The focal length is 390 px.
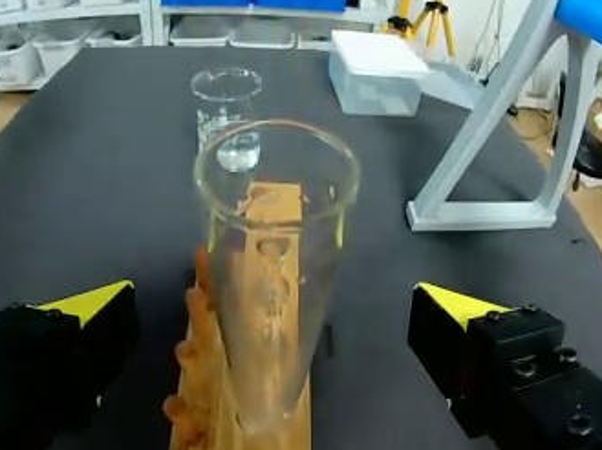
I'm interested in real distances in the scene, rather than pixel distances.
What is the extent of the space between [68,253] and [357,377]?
0.237 m

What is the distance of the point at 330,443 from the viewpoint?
0.204 metres

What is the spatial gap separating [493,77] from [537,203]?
166 mm

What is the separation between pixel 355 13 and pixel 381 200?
153.7cm

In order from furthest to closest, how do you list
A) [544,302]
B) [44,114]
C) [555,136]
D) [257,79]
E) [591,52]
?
1. [555,136]
2. [44,114]
3. [257,79]
4. [544,302]
5. [591,52]

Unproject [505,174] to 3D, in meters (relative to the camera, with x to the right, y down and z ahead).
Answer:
(0.236, -0.048, 0.398)

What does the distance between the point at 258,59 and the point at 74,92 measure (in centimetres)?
28.6

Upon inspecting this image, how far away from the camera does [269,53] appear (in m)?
0.575

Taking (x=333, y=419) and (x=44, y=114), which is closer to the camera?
(x=333, y=419)

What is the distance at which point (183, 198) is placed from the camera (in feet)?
1.095

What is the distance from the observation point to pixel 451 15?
2.021 meters

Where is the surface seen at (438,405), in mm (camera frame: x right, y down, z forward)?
(89, 121, 222)

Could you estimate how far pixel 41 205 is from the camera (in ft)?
0.997

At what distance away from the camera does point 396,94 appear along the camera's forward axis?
445 millimetres

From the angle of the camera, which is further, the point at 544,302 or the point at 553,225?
the point at 553,225

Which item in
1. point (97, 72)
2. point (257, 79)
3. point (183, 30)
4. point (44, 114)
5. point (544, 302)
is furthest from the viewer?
point (183, 30)

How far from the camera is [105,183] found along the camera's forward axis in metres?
0.335

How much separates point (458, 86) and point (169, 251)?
40.5 cm

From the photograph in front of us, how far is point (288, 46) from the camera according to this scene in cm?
170.7

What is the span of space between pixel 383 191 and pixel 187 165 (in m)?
0.192

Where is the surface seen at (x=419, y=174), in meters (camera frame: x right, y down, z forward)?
(0.123, -0.049, 0.385)

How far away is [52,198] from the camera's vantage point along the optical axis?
0.313 meters

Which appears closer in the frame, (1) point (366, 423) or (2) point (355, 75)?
(1) point (366, 423)
